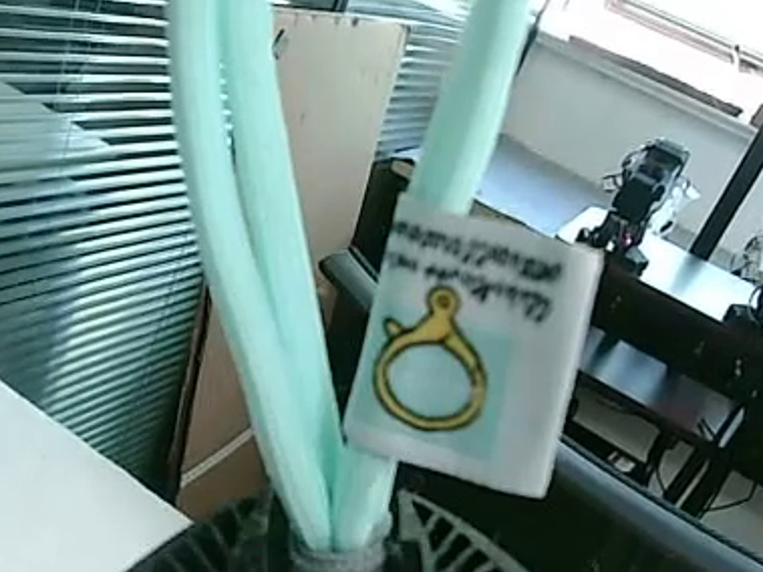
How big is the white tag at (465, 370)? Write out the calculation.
Physical span ≈ 3.2 cm
Opposite edges: (441, 471), (502, 224)
Span in pixels = sqrt((502 - 441)^2 + (471 - 224)^2) = 254 px
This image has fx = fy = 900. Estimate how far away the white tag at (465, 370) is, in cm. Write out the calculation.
Distance = focal length * physical span / span in pixels = 900 * 3.2 / 254 = 11.3 cm
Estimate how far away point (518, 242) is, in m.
0.10
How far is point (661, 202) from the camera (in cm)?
127.4
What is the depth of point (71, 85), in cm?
105.2
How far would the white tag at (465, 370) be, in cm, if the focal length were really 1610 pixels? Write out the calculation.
Distance = focal length * physical span / span in pixels = 1610 * 3.2 / 254 = 20.3 cm
